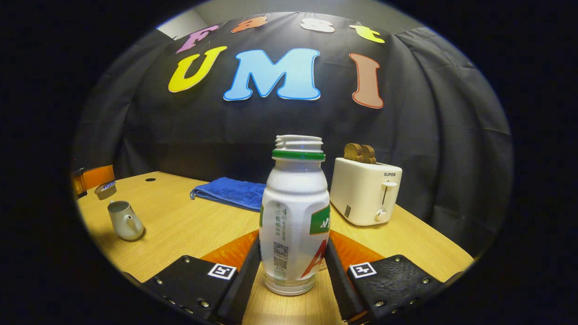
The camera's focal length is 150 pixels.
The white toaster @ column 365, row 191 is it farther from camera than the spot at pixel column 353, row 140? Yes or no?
no
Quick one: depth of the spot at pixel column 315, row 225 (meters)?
0.089
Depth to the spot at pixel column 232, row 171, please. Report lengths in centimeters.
52.5
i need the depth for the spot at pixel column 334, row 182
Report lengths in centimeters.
42.8
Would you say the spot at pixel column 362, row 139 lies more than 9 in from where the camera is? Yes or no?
yes
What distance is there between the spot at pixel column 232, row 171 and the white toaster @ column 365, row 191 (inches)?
17.8
